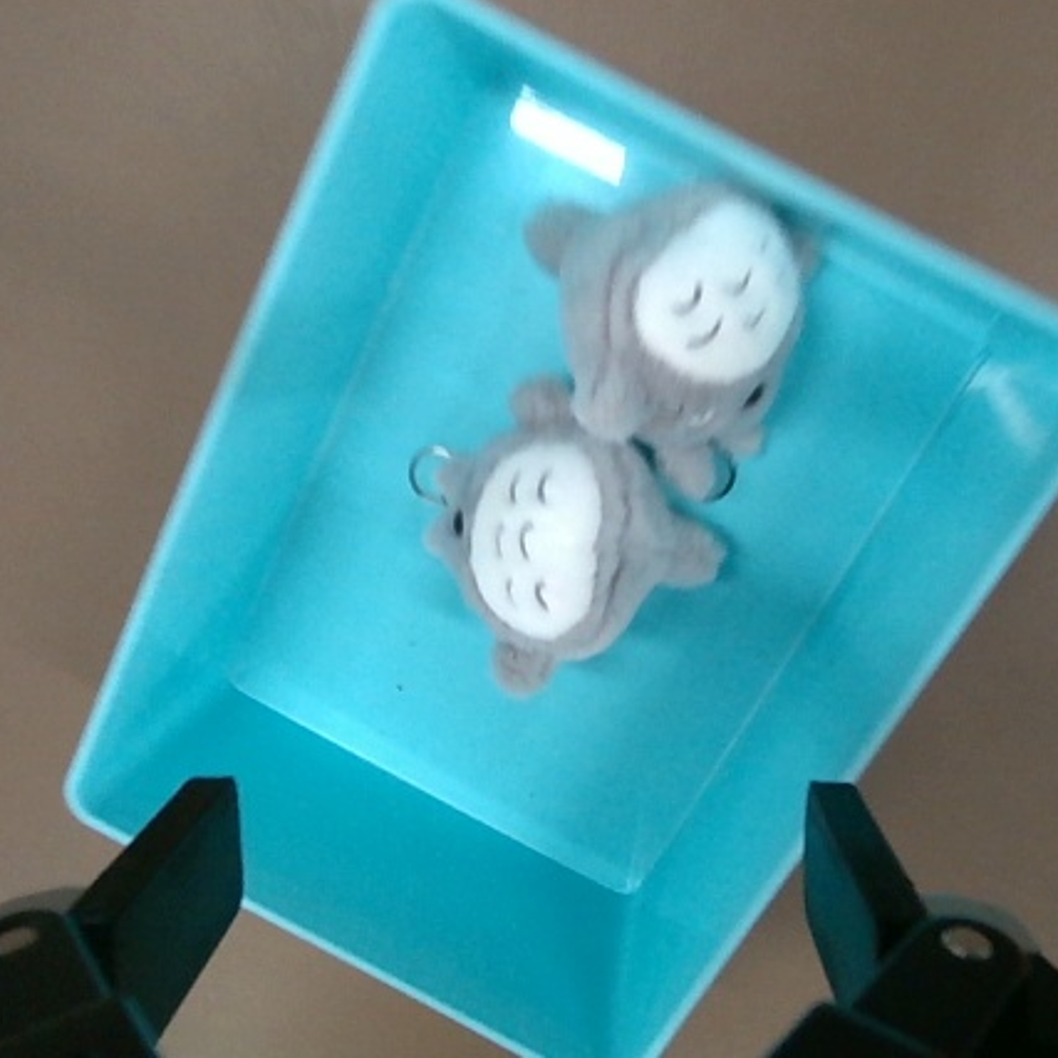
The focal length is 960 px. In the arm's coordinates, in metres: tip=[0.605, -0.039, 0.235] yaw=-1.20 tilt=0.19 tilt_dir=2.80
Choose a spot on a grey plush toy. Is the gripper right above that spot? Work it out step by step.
Grey plush toy: at (556, 536)
Where the gripper would land: (617, 530)
Gap right in the image ≈ -0.020 m
Gap up in the image ≈ 0.000 m
Image right, in the arm's axes = (cos(yaw), sin(yaw)) = (cos(-1.20), sin(-1.20)) = (0.362, -0.932)
Image up, in the arm's axes = (-sin(yaw), cos(yaw)) = (0.932, 0.362)
Move = gap right · image right + gap up · image up = -0.020 · (0.362, -0.932) + 0.000 · (0.932, 0.362) = (-0.007, 0.019) m
New position = tip + move = (0.605, -0.039) + (-0.007, 0.019) = (0.598, -0.020) m
Distance to move = √((-0.007)² + 0.019²) = 0.02025 m
Lined up (within 0.02 m)? 0.02025 ≥ 0.02, so no
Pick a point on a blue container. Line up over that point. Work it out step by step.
Blue container: at (556, 861)
Where the gripper would land: (617, 530)
Gap right in the image ≈ -0.036 m
Gap up in the image ≈ -0.180 m
Image right, in the arm's axes = (cos(yaw), sin(yaw)) = (cos(-1.20), sin(-1.20)) = (0.362, -0.932)
Image up, in the arm's axes = (-sin(yaw), cos(yaw)) = (0.932, 0.362)
Move = gap right · image right + gap up · image up = -0.036 · (0.362, -0.932) + (-0.180) · (0.932, 0.362) = (-0.181, -0.032) m
New position = tip + move = (0.605, -0.039) + (-0.181, -0.032) = (0.424, -0.071) m
Distance to move = √((-0.181)² + (-0.032)²) = 0.184 m
Already lined up (within 0.02 m)? 0.184 ≥ 0.02, so no
